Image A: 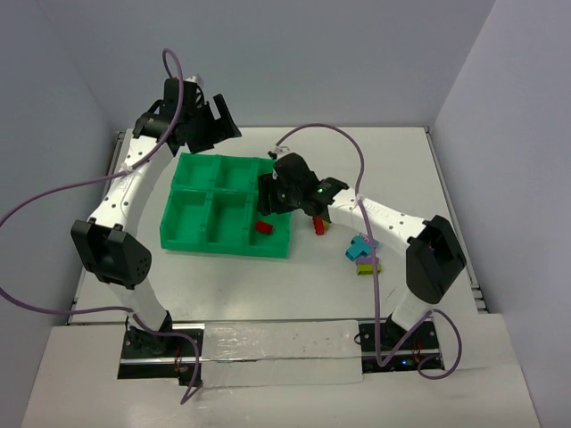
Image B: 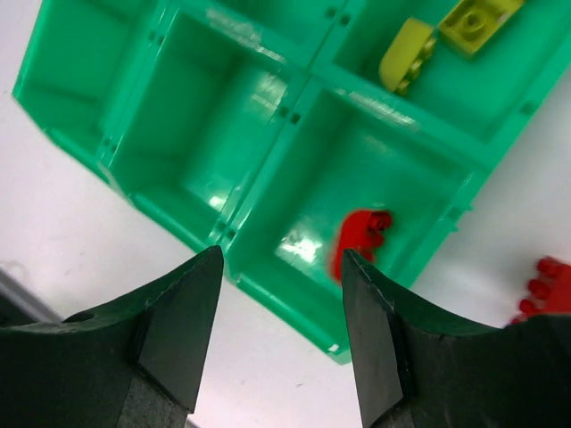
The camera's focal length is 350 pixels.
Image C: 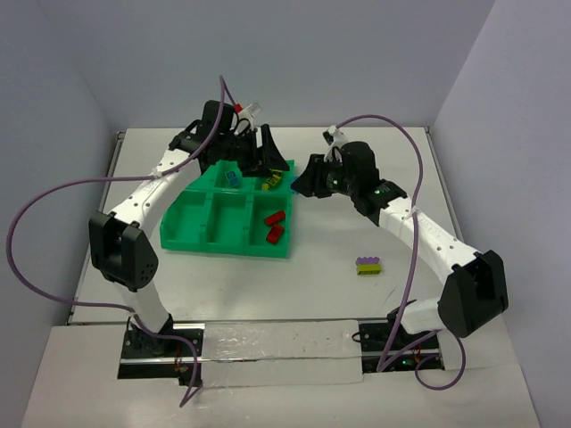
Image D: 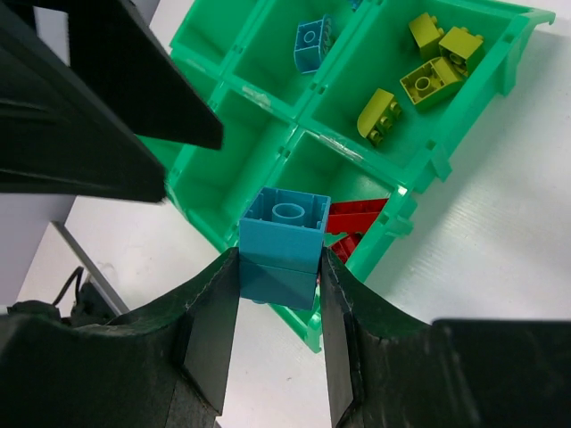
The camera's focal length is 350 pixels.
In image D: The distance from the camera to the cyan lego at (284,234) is 0.129 m.
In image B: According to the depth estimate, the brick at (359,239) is 0.260 m from the camera.
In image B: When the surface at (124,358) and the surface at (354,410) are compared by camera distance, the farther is the surface at (354,410).
